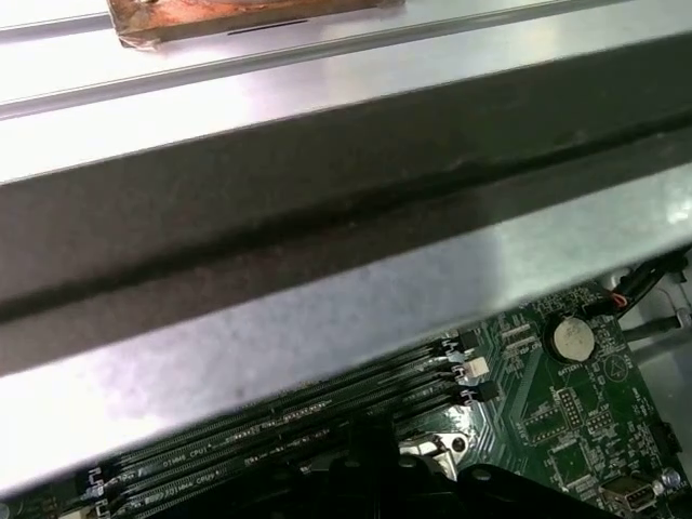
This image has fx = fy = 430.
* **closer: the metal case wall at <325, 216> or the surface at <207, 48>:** the metal case wall at <325, 216>
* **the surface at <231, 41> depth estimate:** 8.8 in
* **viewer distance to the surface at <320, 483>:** 3.9 in
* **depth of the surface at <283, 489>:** 3.7 in
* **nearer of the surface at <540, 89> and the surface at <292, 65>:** the surface at <540, 89>
